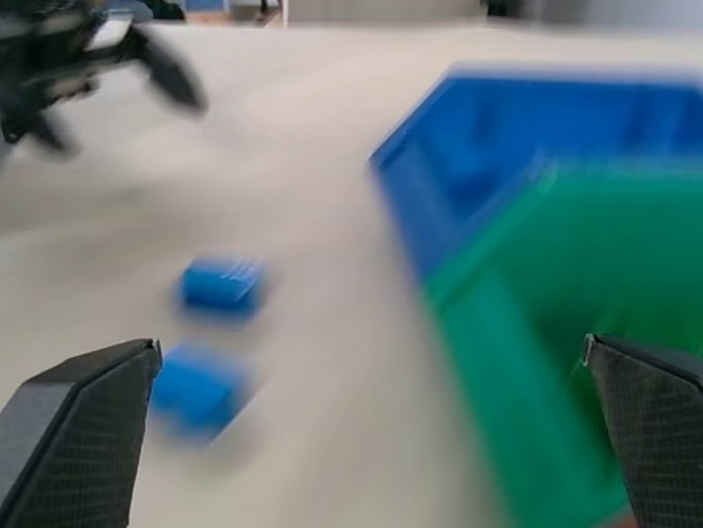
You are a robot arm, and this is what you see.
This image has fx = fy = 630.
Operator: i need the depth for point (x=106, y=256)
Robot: Estimated at 321 millimeters.
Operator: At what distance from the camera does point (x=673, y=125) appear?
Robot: Roughly 361 millimeters from the viewpoint.
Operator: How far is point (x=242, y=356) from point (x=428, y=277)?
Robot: approx 84 millimeters
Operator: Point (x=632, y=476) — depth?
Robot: That's 88 millimeters.
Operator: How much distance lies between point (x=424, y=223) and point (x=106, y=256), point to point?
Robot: Roughly 163 millimeters.
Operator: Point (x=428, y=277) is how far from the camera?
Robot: It's about 263 millimeters away.
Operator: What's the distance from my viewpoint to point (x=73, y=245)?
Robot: Somewhere near 329 millimeters.
